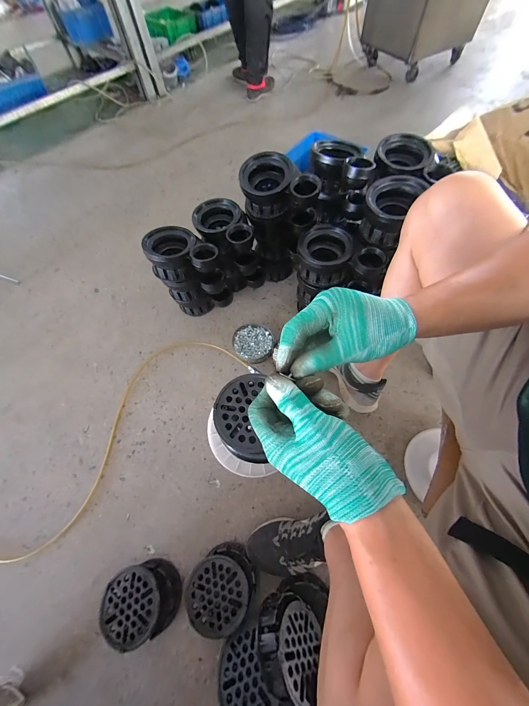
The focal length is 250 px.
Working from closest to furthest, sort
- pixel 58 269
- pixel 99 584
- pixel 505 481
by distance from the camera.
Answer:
pixel 505 481 < pixel 99 584 < pixel 58 269

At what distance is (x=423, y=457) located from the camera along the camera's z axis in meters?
0.661

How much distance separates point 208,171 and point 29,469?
1.403 metres

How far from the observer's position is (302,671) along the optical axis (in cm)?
43.6

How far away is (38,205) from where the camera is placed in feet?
3.853

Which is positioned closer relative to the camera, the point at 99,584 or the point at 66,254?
the point at 99,584

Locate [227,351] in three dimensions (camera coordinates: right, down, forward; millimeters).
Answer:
(-122, -4, 829)

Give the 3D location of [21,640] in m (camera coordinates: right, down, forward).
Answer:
(-0.518, 0.610, 0.534)

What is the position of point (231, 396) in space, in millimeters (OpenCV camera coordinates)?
(-61, 80, 460)

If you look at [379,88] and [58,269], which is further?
[379,88]

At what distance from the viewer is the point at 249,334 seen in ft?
2.773

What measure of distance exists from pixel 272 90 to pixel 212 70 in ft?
1.547

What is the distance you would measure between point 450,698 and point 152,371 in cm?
83.8

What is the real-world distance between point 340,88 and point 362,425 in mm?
1958

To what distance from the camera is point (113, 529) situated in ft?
2.053

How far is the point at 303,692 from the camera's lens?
41.6 centimetres

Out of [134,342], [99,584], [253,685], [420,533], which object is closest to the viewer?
[420,533]

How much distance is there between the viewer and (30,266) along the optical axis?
3.401 feet

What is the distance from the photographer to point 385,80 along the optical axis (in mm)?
1507

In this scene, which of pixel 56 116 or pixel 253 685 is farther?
pixel 56 116

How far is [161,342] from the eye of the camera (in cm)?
87.5

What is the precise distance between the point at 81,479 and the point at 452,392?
0.891 meters

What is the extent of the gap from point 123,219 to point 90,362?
27.84 inches
